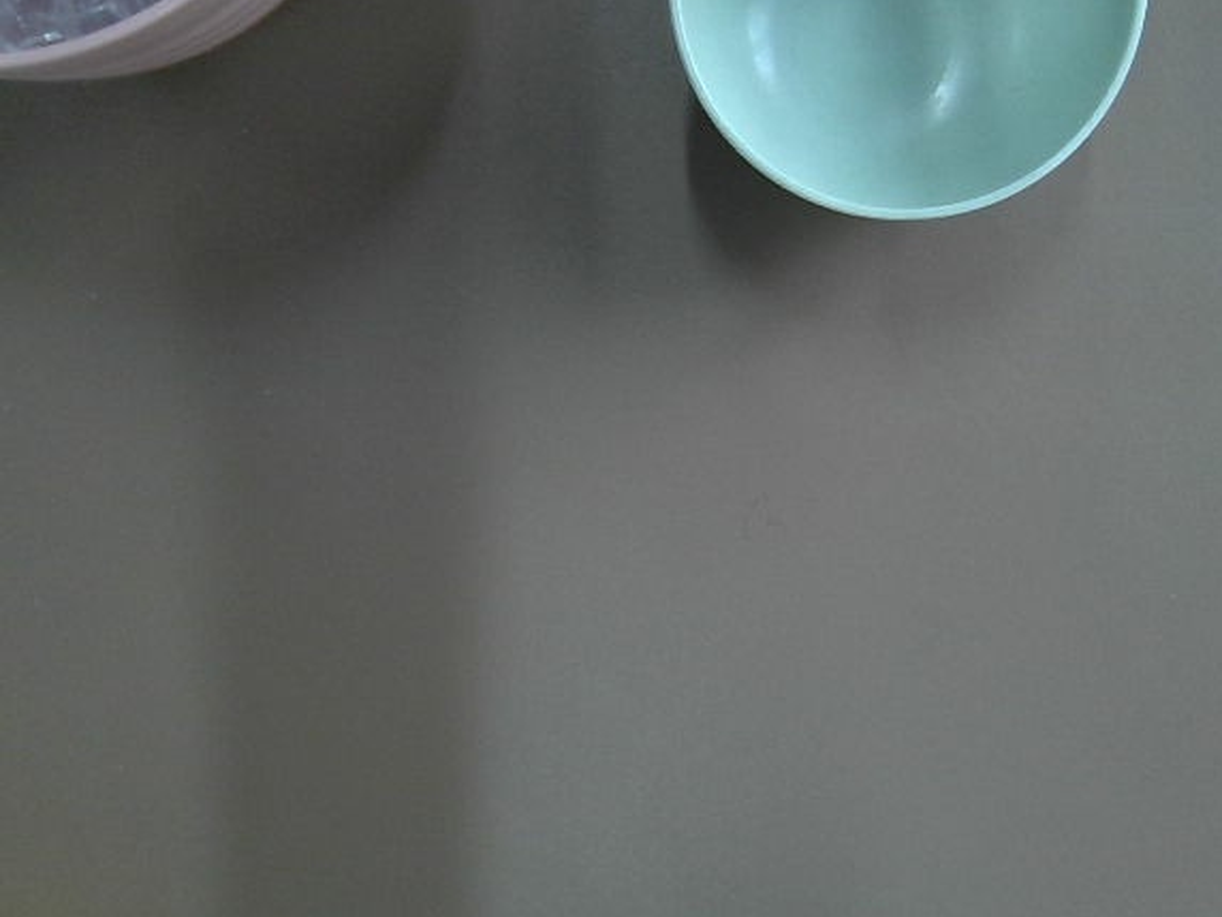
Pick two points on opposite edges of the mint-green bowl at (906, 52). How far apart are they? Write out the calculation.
Physical span ≈ 12.7 cm
Edges: (684, 65), (1131, 65)
Apparent span = 1131 - 684 = 447 px
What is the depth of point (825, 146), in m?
0.323
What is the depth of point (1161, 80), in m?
0.339
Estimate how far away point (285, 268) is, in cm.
33.7
